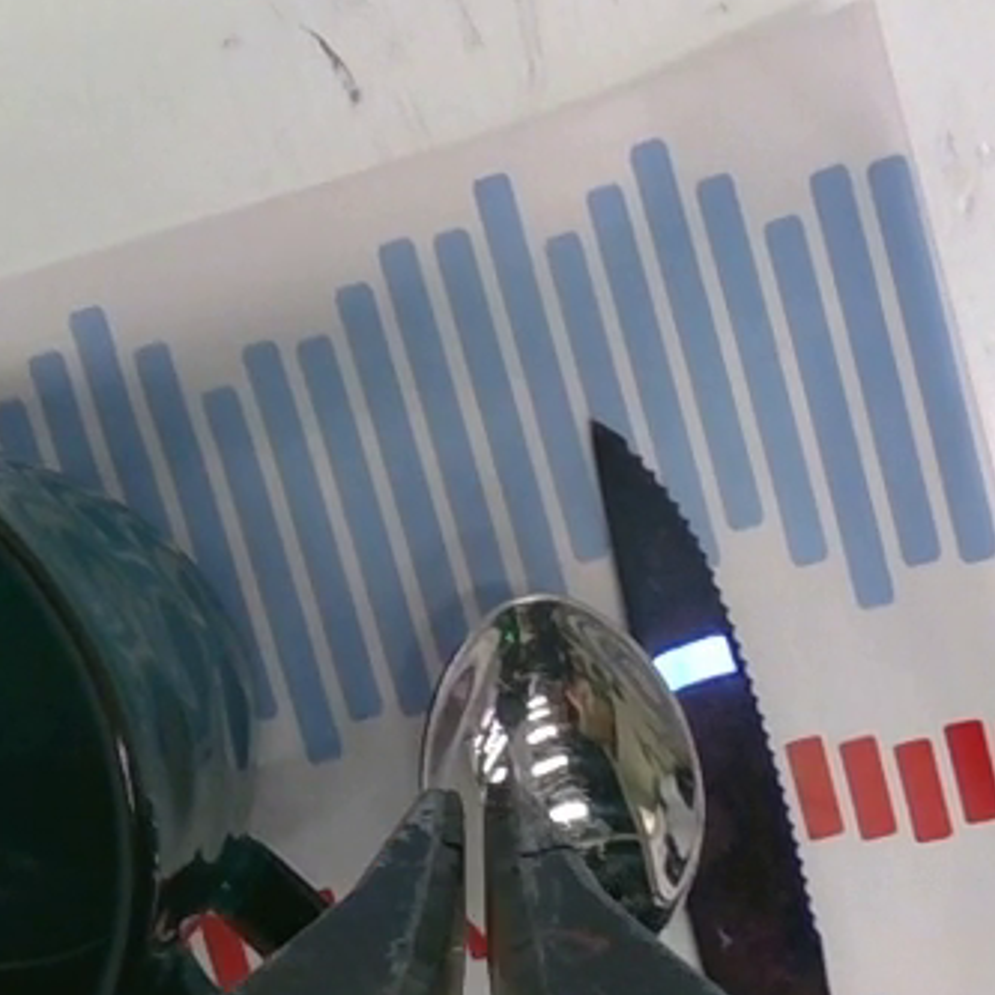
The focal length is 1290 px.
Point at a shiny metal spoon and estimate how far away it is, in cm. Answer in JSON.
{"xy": [554, 718], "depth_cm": 16.7}
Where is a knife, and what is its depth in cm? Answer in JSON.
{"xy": [754, 933], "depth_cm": 20.9}
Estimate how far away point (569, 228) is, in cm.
19.9
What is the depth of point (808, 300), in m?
0.20
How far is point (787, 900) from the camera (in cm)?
20.8
